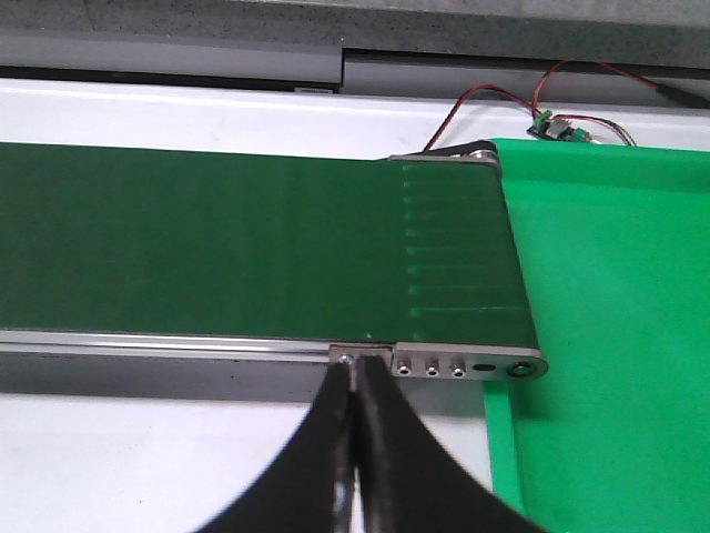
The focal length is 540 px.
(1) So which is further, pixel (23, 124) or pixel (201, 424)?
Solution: Pixel (23, 124) is farther.
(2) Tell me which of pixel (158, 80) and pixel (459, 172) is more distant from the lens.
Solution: Pixel (158, 80), by depth.
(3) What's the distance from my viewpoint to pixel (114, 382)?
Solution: The depth is 339 millimetres.
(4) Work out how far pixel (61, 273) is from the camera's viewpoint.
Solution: Maybe 308 millimetres.
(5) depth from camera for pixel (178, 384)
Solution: Close to 340 millimetres.
